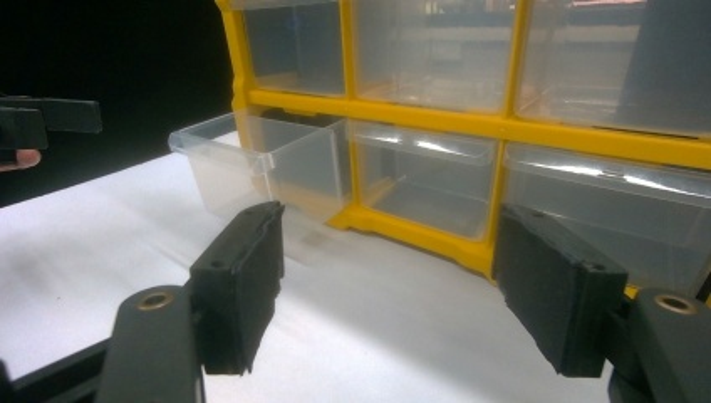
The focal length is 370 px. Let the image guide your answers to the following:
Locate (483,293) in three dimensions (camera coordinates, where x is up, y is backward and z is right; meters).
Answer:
(-0.067, -0.264, 0.094)

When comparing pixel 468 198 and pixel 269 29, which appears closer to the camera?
pixel 468 198

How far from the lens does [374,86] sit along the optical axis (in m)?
0.279

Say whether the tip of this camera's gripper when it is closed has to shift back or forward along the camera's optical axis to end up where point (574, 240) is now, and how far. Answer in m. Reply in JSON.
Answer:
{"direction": "back", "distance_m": 0.035}

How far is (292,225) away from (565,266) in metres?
0.229

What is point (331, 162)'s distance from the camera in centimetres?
29.5

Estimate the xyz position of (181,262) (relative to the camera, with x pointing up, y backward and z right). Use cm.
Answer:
(-5.3, -31.6, -15.0)

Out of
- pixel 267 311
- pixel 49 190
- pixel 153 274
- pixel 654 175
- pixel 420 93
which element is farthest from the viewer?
pixel 49 190

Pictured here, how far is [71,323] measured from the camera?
0.260 metres

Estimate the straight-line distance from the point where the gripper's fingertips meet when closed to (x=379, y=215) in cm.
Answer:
20.6

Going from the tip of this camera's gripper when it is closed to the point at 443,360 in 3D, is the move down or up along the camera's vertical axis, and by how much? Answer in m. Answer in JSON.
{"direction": "down", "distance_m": 0.089}

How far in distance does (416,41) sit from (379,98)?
0.050m

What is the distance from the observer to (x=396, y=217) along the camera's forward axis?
0.314m

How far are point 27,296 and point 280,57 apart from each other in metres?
0.284

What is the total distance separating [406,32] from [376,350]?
21.0cm

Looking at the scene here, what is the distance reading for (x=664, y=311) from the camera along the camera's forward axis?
0.199ft

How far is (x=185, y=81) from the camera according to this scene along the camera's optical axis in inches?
22.81

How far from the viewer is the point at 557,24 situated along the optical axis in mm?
192

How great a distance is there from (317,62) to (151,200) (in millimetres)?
268

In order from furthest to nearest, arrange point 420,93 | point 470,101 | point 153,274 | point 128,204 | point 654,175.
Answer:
point 128,204 > point 153,274 > point 420,93 > point 470,101 > point 654,175

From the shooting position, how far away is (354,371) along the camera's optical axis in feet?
0.699

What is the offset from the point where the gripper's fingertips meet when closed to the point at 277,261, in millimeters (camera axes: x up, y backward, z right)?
(-9, 20, -28)

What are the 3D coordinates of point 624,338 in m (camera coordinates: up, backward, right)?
(-0.024, -0.064, 0.048)

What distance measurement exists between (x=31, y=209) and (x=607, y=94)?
1.855 ft

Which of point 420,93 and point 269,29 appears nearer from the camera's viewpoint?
point 420,93

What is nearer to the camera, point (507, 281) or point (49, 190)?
point (507, 281)

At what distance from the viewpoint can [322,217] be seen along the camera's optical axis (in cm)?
30.8
